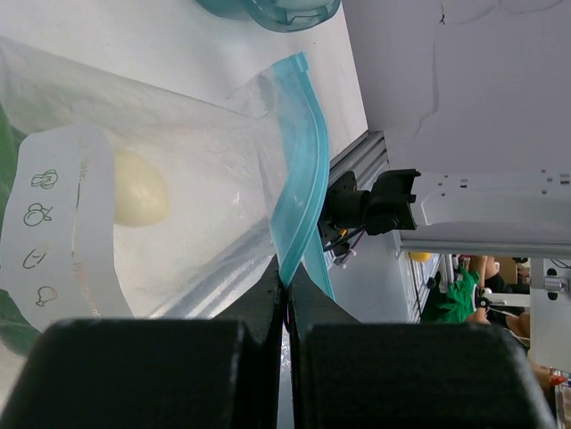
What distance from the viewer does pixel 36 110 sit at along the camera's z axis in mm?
246

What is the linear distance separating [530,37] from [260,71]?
1.597ft

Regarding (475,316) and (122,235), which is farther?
(475,316)

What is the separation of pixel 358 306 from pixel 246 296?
62.5 centimetres

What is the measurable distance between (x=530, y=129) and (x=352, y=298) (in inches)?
18.28

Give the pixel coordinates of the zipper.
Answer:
[299,178]

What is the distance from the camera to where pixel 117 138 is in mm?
296

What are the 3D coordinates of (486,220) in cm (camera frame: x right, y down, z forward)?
(26.2, 0.4, 45.8)

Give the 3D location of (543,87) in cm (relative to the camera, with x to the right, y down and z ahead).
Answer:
(45.4, -23.1, 61.4)

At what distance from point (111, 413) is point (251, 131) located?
427 mm

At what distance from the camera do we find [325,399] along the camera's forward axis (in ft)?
0.103

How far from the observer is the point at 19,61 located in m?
0.239

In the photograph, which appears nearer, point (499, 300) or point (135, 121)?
point (135, 121)

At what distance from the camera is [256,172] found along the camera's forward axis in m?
0.446

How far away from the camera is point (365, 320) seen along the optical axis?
71.1 cm

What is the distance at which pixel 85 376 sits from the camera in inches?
1.23

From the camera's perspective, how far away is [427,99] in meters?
0.720
